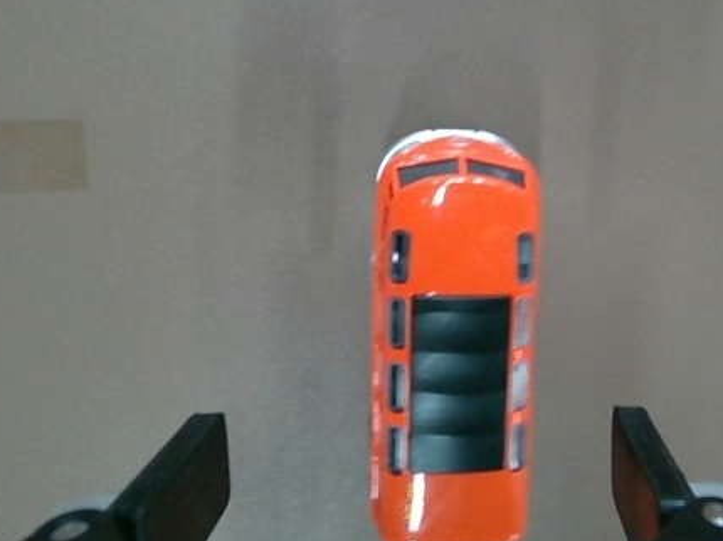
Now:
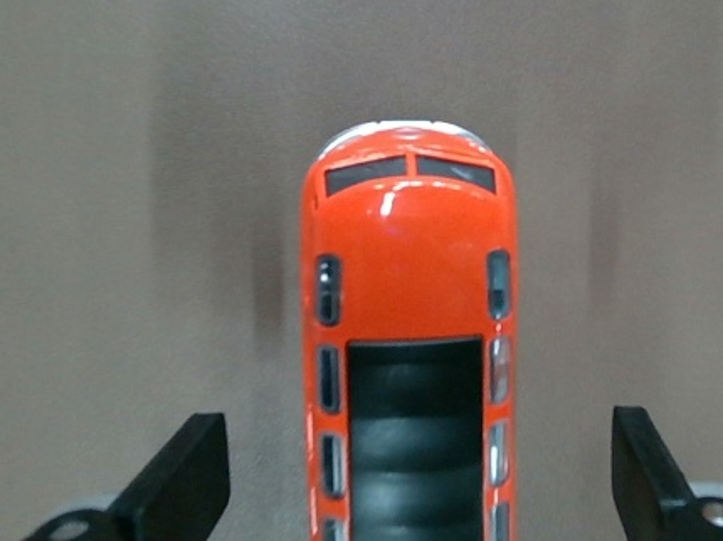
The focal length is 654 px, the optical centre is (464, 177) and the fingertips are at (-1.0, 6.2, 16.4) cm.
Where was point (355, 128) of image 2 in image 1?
[415, 134]
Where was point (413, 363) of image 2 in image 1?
[460, 313]
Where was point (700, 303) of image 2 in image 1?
[688, 287]
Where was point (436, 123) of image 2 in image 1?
[478, 132]
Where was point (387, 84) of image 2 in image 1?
[439, 99]
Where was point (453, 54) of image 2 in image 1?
[492, 77]
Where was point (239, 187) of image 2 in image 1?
[318, 177]
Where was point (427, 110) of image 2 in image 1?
[470, 120]
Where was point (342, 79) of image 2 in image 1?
[403, 94]
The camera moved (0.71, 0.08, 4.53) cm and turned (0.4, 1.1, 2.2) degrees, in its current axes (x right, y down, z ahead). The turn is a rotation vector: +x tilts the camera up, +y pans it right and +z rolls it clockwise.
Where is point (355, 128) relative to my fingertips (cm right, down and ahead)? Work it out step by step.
Match in image 1: (415, 134)
Lens distortion: small
With the camera's turn undone = (415, 134) rotated by (-0.4, -1.1, -2.2) degrees = (401, 141)
Shift in x = 401 - 355 = 46 px
Pixels from centre = 401 - 464 = -63 px
Depth = (focal length × move right - pixels from centre × move ahead) / shift = (654 × 0.71 - (-63) × 4.53) / 46 = (464.34 - (-285.39)) / 46 = 749.73 / 46 = 16.3 cm
Right of the camera = (x - centre x) × depth / focal length = (355 - 464) × 16.3 / 654 = -2.7 cm
Down from the camera = (y - centre y) × depth / focal length = (128 - 177) × 16.3 / 654 = -1.2 cm
Offset = (right, down, depth) - fingertips = (-2.7, -1.2, 16.3) - (-1.0, 6.2, 16.4) = (-1.7, -7.4, -0.1) cm
Between the fingers? no
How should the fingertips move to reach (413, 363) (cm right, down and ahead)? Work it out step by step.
Match in image 1: (460, 313)
Lens distortion: small
With the camera's turn undone = (460, 313) rotated by (-0.4, -1.1, -2.2) degrees = (453, 318)
Shift in y = 318 - 363 = -45 px
Pixels from centre = 318 - 177 = 141 px
Depth = (focal length × move down - pixels from centre × move ahead) / shift = (654 × 0.08 - 141 × 4.53) / (-45) = (52.32 - 638.73) / (-45) = -586.41 / (-45) = 13.0 cm
Right of the camera = (x - centre x) × depth / focal length = (413 - 464) × 13.0 / 654 = -1.0 cm
Down from the camera = (y - centre y) × depth / focal length = (363 - 177) × 13.0 / 654 = 3.7 cm
Offset = (right, down, depth) - fingertips = (-1.0, 3.7, 13.0) - (-1.0, 6.2, 16.4) = (0.0, -2.5, -3.4) cm
Between the fingers? no
